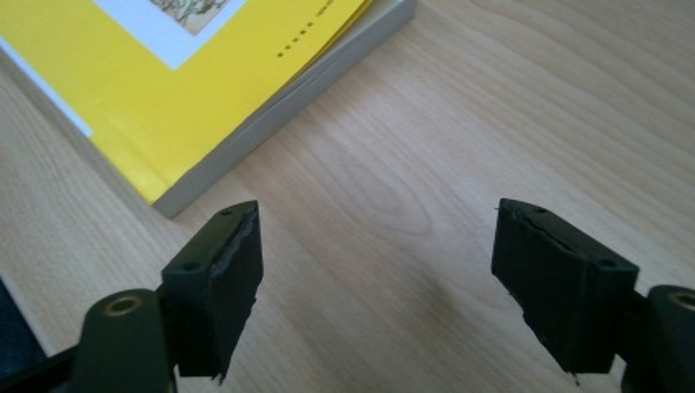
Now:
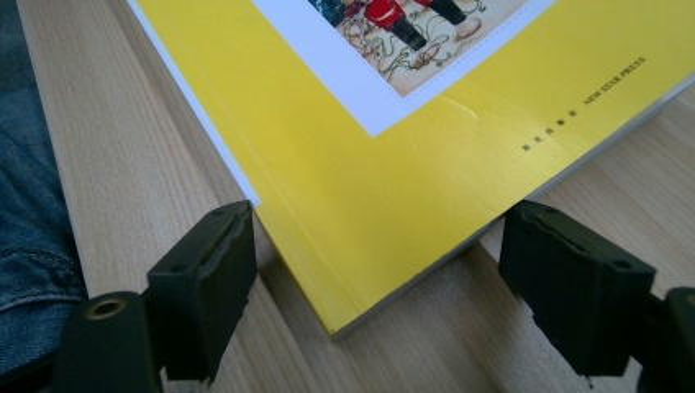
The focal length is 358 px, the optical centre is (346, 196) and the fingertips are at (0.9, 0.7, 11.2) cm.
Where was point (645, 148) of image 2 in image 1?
[409, 53]
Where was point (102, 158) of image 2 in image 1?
out of view
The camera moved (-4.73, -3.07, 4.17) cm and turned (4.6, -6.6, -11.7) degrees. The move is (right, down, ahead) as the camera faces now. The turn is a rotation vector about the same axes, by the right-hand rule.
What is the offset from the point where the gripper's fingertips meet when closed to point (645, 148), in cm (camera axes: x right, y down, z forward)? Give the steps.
Same point in image 1: (409, 53)
Lens distortion: small
Corrected for the turn = (409, 53) rotated by (-4.6, 6.6, 11.7) degrees = (475, 101)
Parallax in x = 475 - 645 = -170 px
Pixels from centre = 475 - 346 = 129 px
Depth = (focal length * move right - pixels from centre * move ahead) / parallax = (358 * (-4.73) - 129 * 4.17) / (-170) = (-1693.34 - 537.93) / (-170) = -2231.27 / (-170) = 13.1 cm
Right of the camera = (x - centre x) * depth / focal length = (645 - 346) * 13.1 / 358 = 10.9 cm
Down from the camera = (y - centre y) * depth / focal length = (148 - 196) * 13.1 / 358 = -1.8 cm
From the fingertips = (right, down, depth) - fingertips = (10.9, -1.8, 13.1) - (0.9, 0.7, 11.2) = (10.0, -2.5, 1.9) cm
If I closed now, would that point be between the fingertips? no
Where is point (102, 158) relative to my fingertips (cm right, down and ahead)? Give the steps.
Same point in image 1: out of view, so can't triangulate
Depth: about 12.3 cm
Right of the camera = (x - centre x) * depth / focal length = (102 - 346) * 12.3 / 358 = -8.4 cm
Down from the camera = (y - centre y) * depth / focal length = (158 - 196) * 12.3 / 358 = -1.3 cm
From the fingertips = (right, down, depth) - fingertips = (-8.4, -1.3, 12.3) - (0.9, 0.7, 11.2) = (-9.3, -2.0, 1.1) cm
If I closed now, would that point be between the fingertips? no
